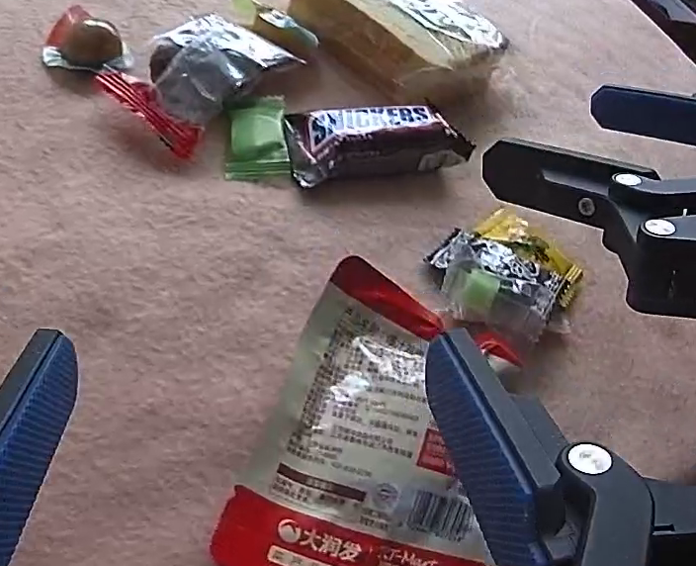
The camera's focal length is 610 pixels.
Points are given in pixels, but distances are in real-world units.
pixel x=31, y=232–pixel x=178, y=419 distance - 7.9 cm.
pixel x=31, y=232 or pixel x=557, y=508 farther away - Pixel x=31, y=232.
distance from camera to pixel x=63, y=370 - 10.0 cm.
